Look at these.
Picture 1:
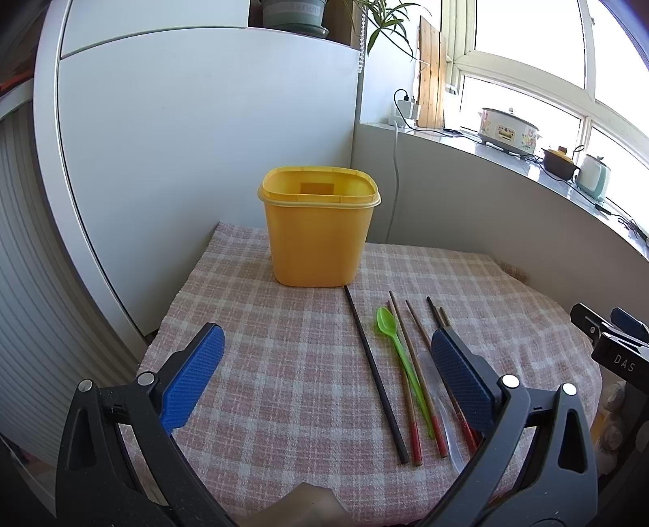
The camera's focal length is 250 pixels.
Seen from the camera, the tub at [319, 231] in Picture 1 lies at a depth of 0.282 meters.
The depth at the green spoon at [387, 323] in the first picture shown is 0.287 meters.
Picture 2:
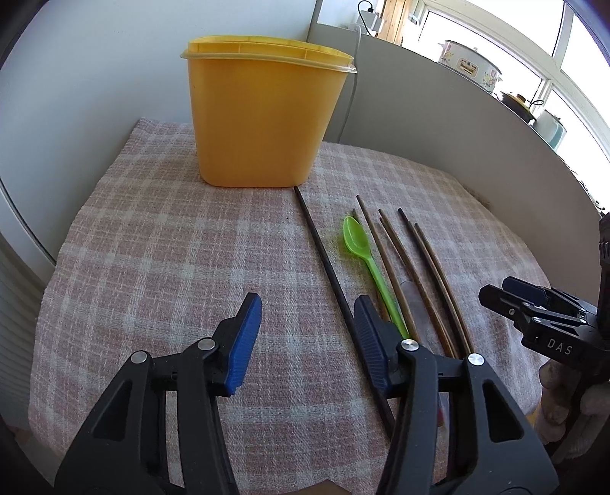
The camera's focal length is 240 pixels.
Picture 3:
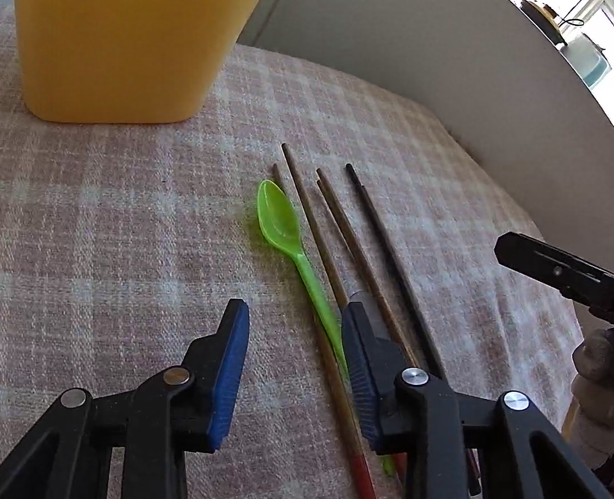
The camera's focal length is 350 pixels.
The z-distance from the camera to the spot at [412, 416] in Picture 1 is 0.197 meters.
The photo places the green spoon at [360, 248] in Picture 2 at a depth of 0.196 meters.
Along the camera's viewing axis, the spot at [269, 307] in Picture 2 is 0.157 meters out.
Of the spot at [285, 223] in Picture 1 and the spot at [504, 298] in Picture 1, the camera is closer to the spot at [285, 223] in Picture 1.
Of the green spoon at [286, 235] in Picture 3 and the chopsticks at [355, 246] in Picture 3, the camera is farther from the chopsticks.
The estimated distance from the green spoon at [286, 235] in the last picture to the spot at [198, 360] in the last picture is 0.102 meters.
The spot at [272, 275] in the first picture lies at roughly 0.360 meters from the camera.
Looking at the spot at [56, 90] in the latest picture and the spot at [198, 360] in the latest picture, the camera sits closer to the spot at [198, 360] in the latest picture.
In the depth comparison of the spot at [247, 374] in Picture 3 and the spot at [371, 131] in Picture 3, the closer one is the spot at [247, 374] in Picture 3.
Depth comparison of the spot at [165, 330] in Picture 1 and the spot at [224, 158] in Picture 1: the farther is the spot at [224, 158] in Picture 1.
